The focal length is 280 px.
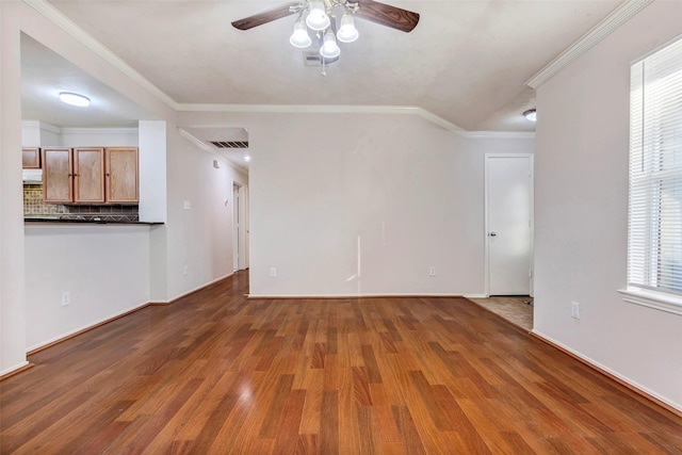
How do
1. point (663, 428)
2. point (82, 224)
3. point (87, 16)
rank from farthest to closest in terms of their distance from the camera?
point (82, 224)
point (87, 16)
point (663, 428)

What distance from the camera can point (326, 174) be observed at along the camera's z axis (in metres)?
3.95

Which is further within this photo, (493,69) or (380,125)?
(380,125)

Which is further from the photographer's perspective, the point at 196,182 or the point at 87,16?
the point at 196,182

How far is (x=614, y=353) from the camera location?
1890 mm

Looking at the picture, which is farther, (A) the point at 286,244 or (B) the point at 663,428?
(A) the point at 286,244

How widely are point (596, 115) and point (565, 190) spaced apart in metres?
0.58

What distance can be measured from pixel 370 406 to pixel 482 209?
3405 millimetres

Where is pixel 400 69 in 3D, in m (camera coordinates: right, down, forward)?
(0.60, -1.61, 2.87)

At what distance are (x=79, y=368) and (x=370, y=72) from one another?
3529 mm

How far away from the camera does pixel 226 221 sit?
571 cm

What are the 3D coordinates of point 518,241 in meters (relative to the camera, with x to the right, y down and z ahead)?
(2.61, 0.20, 4.13)

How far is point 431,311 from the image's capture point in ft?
11.0

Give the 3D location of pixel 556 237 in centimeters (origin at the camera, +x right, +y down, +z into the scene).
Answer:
(187, 8, 244)

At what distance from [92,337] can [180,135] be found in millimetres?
2699

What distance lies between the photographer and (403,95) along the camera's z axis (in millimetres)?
3488

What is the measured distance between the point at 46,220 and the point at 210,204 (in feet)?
8.93

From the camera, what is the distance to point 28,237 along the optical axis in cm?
224

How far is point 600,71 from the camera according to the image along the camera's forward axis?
6.68 ft

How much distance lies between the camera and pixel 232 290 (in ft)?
14.6

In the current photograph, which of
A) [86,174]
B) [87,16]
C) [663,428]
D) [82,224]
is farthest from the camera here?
[86,174]

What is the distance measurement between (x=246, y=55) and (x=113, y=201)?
271cm

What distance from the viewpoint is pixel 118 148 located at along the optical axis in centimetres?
366
